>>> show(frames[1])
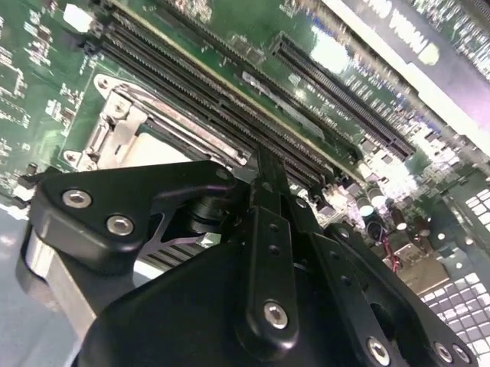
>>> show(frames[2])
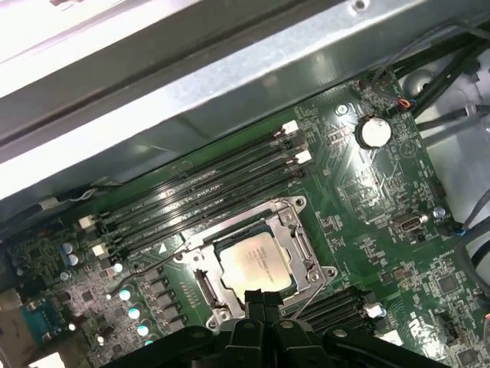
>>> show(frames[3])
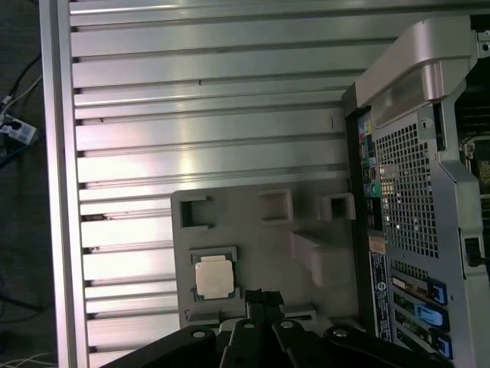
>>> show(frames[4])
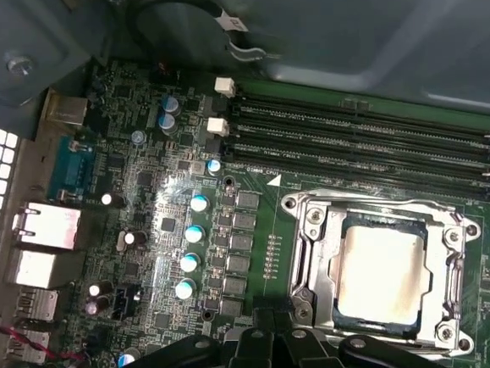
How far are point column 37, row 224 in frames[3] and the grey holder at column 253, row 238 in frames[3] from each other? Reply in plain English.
A string stretched from point column 37, row 224 in frames[3] to the grey holder at column 253, row 238 in frames[3] would measure 1133 mm.
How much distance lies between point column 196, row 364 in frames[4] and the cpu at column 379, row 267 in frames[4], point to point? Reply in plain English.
The estimated distance from the cpu at column 379, row 267 in frames[4] to point column 196, row 364 in frames[4] is 101 mm.
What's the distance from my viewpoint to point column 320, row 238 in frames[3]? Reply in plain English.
The distance from the camera to point column 320, row 238 in frames[3] is 368 mm.
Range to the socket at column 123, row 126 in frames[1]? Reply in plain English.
The distance from the camera to the socket at column 123, row 126 in frames[1] comes out to 164 mm.
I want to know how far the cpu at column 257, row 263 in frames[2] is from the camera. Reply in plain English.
The distance from the camera to the cpu at column 257, row 263 in frames[2] comes out to 213 mm.
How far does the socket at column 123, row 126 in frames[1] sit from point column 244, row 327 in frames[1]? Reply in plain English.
The distance separating point column 244, row 327 in frames[1] and the socket at column 123, row 126 in frames[1] is roughly 136 mm.
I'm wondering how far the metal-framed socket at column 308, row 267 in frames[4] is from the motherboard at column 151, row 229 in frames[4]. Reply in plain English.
The Euclidean distance from the motherboard at column 151, row 229 in frames[4] to the metal-framed socket at column 308, row 267 in frames[4] measures 81 mm.
